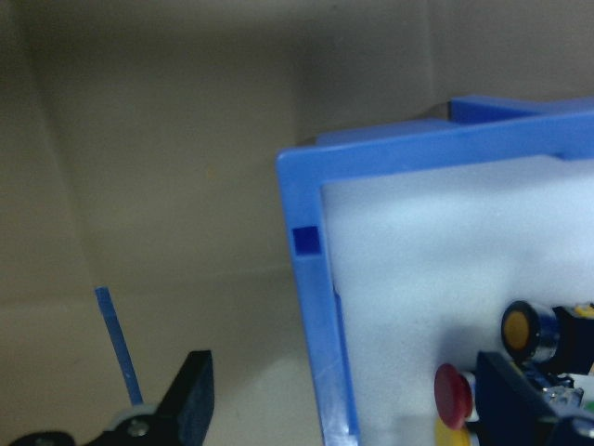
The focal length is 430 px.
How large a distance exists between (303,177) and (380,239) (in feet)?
0.50

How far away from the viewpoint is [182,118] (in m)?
0.26

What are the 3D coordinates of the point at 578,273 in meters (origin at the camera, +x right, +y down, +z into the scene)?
(0.179, 0.032, 0.276)

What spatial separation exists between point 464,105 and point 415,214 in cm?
6.9

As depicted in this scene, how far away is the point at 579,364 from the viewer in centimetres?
23.2

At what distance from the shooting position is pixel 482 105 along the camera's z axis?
0.23 metres

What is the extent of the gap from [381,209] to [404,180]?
22 mm

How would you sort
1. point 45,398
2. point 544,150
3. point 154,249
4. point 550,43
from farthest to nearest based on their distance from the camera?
point 45,398 → point 154,249 → point 550,43 → point 544,150

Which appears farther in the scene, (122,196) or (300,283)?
(122,196)

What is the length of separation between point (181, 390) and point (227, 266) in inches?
6.87

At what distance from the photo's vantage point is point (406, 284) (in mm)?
280

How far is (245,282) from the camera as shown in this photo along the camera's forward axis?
0.962 feet

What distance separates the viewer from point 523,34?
245 mm

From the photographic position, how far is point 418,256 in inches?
10.84

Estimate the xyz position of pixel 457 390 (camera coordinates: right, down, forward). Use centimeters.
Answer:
(9.1, 9.8, 25.1)

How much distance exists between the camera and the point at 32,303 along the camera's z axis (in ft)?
0.99

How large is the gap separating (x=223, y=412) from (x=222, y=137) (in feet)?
0.67

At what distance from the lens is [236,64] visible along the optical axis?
0.25 meters

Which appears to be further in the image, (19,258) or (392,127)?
(19,258)

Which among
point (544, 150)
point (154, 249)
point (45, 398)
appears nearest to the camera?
point (544, 150)

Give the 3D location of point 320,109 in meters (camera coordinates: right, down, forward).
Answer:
(0.012, -0.069, 0.260)

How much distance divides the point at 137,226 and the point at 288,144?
0.11 meters

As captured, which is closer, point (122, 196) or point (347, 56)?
point (347, 56)
